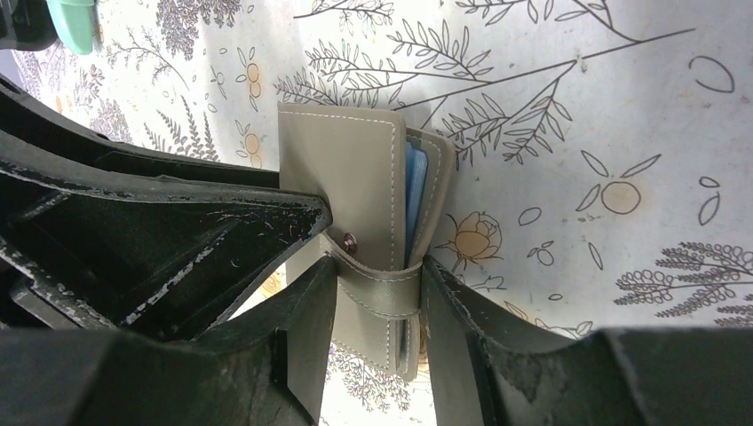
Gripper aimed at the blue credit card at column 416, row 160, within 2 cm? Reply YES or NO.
NO
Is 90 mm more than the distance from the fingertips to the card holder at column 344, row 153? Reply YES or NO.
YES
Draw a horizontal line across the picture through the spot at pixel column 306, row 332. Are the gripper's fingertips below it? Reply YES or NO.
NO
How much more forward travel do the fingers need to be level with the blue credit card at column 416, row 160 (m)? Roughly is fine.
0.02 m
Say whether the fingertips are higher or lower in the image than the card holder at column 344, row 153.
lower
